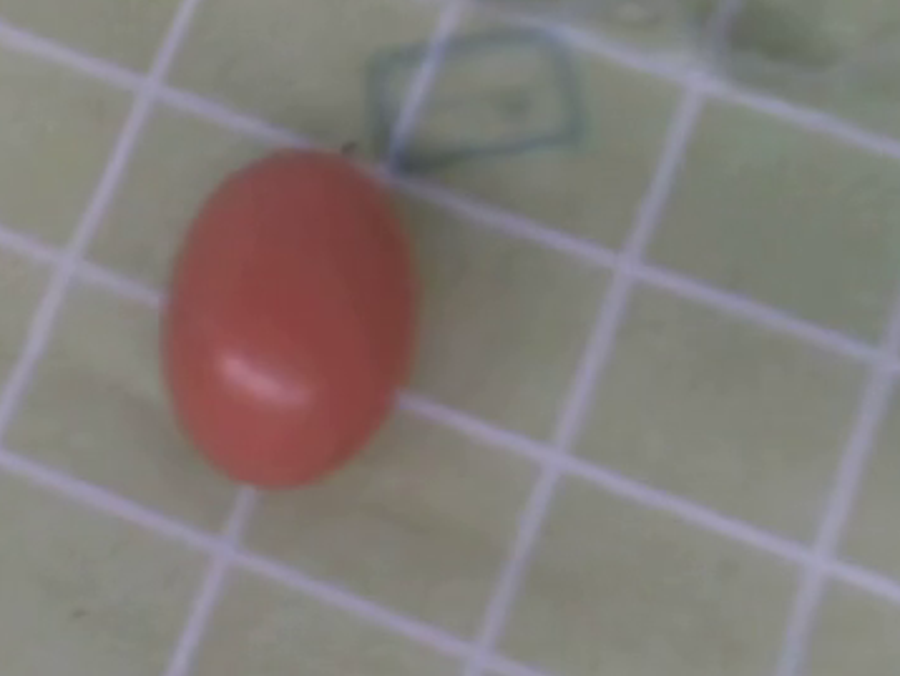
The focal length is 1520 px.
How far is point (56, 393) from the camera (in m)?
0.278
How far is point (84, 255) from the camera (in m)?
0.283
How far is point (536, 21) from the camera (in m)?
0.290
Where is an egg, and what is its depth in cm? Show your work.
Location: (287, 312)
Edges: (280, 487), (297, 148)
Size in the image = √((297 - 280)² + (487 - 148)²) = 339 px
Physical size ≈ 5.6 cm
Depth = focal length · physical size / size in the image = 1520 · 5.6 / 339 = 25.1 cm
